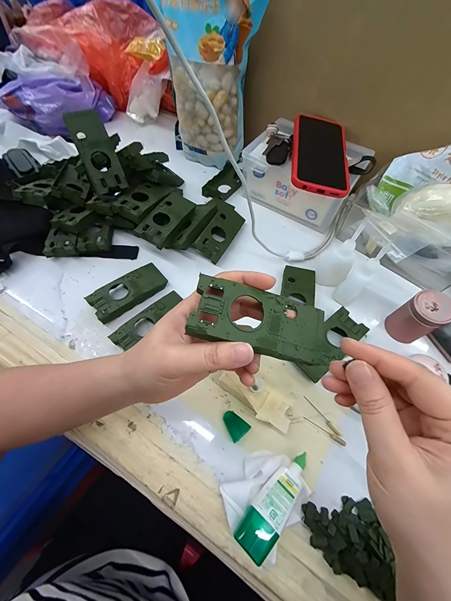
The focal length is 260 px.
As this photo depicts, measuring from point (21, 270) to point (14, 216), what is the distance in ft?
0.282

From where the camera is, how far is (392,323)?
1.148ft

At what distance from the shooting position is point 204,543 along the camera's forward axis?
246 millimetres

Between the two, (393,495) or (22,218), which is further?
(22,218)

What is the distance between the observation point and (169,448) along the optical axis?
0.923 ft

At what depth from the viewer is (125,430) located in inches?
11.36

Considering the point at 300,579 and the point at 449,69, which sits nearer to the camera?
the point at 300,579

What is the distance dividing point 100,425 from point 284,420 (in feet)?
0.667

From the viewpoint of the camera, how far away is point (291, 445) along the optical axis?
0.286 meters

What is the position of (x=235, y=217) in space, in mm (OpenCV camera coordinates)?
(16, -142, 439)

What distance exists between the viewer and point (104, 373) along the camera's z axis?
0.702 feet

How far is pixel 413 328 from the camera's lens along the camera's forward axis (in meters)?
0.320

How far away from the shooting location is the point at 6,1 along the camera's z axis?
0.579 meters

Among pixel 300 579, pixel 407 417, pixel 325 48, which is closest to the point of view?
pixel 407 417

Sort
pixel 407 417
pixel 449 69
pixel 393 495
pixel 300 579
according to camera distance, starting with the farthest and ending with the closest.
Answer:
pixel 449 69 → pixel 300 579 → pixel 407 417 → pixel 393 495

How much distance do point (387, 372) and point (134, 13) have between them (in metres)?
0.869

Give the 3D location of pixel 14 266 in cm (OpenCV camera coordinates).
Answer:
(-31.9, -5.2, 39.1)

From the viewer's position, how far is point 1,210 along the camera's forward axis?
1.266 feet

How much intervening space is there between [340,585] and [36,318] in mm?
444

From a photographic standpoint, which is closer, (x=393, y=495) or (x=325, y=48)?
(x=393, y=495)

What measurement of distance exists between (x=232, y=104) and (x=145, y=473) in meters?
0.553

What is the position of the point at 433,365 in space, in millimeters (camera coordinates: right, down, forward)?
(252, 79, 311)

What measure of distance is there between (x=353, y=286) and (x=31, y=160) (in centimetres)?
61.7
